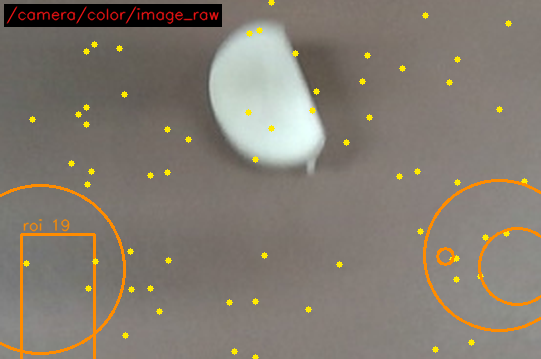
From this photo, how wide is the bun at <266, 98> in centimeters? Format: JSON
{"answer_cm": 4.5}
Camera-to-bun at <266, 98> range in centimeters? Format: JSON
{"answer_cm": 34.0}
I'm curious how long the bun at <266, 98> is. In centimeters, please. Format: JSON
{"answer_cm": 6.8}
